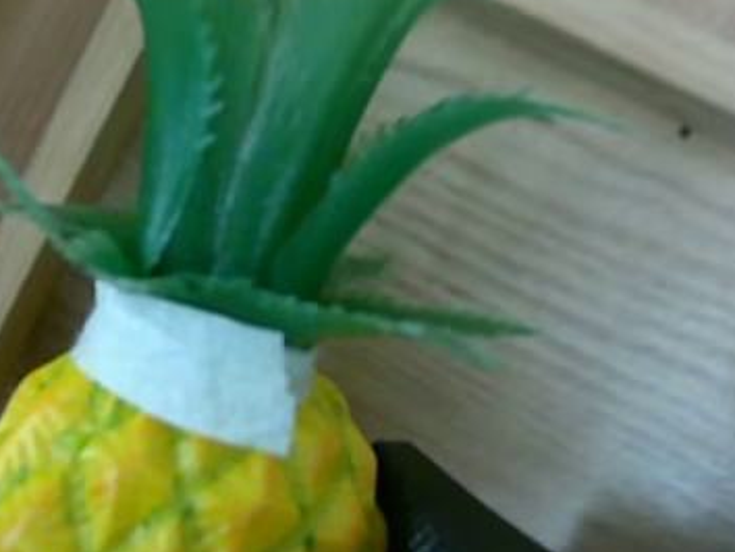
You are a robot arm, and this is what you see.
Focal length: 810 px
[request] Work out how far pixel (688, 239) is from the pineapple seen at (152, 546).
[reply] 3.8 inches
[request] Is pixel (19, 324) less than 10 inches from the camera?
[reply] yes
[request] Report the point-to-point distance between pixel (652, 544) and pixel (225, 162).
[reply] 3.8 inches
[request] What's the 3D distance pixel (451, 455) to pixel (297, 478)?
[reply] 2.1 inches
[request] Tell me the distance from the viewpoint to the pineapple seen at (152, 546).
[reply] 3.0 inches
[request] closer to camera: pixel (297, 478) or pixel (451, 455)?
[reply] pixel (297, 478)
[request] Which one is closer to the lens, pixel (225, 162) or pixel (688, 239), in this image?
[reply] pixel (225, 162)
